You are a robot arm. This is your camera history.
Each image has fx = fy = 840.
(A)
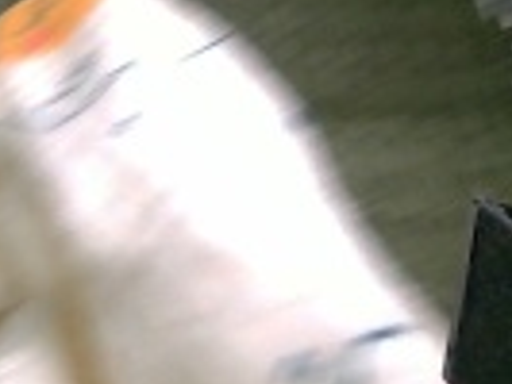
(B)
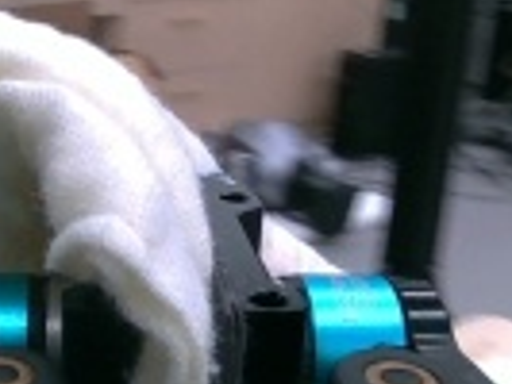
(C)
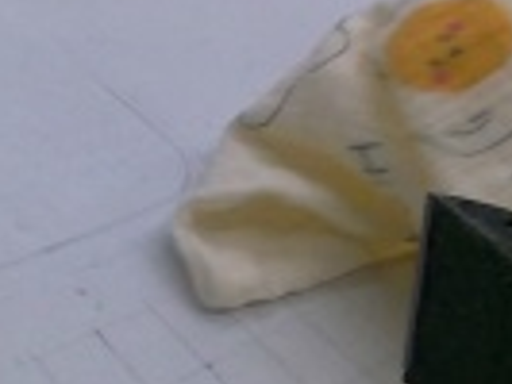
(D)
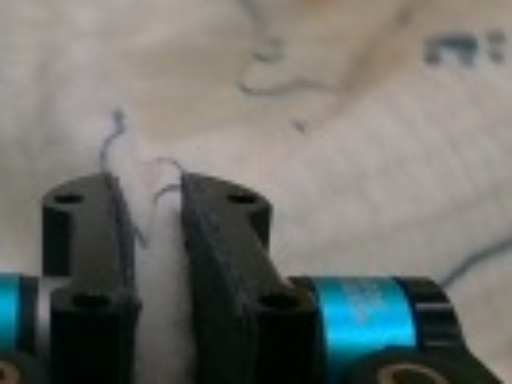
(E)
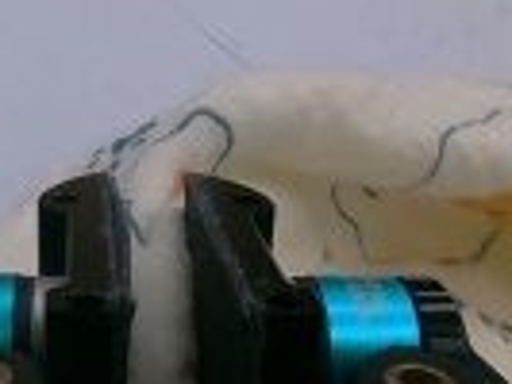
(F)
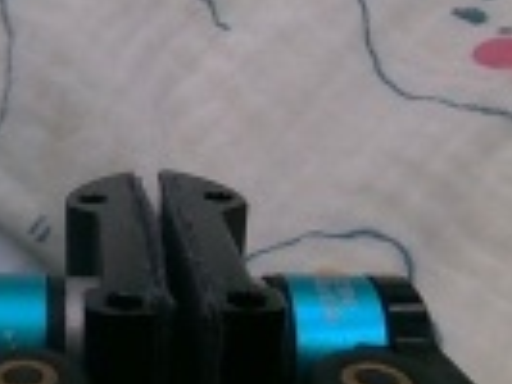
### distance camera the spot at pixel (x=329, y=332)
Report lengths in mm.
82 millimetres

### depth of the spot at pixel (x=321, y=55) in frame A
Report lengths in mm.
258 millimetres

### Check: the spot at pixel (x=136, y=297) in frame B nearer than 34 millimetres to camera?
No

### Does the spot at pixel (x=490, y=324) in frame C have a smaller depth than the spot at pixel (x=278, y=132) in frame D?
Yes

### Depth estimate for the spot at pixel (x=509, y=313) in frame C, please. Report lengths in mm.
93 millimetres

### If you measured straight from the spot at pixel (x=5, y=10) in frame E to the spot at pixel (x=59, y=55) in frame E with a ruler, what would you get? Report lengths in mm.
30 millimetres

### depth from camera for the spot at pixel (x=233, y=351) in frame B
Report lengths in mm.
88 millimetres

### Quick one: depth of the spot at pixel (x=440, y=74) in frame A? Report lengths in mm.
263 millimetres

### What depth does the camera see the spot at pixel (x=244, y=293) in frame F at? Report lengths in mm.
79 millimetres

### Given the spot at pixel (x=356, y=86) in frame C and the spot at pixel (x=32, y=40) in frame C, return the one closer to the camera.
The spot at pixel (x=356, y=86) in frame C

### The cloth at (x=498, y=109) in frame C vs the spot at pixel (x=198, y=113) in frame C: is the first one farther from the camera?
No

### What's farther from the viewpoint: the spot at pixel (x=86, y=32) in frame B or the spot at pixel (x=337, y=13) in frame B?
The spot at pixel (x=337, y=13) in frame B

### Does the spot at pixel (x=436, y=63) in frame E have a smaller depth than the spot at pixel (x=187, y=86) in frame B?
Yes

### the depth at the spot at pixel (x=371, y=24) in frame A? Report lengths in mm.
269 millimetres

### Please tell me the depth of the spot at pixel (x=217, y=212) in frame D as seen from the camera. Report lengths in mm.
99 millimetres

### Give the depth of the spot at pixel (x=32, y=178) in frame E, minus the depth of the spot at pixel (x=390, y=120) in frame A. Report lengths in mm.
-35 millimetres

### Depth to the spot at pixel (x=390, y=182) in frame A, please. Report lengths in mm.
237 millimetres

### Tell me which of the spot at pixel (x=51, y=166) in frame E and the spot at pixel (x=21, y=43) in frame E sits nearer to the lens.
The spot at pixel (x=51, y=166) in frame E

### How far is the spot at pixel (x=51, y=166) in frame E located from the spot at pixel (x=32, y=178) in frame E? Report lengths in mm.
7 millimetres

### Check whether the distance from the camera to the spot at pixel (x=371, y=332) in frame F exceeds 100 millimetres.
No

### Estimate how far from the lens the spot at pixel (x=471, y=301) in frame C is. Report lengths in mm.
100 millimetres

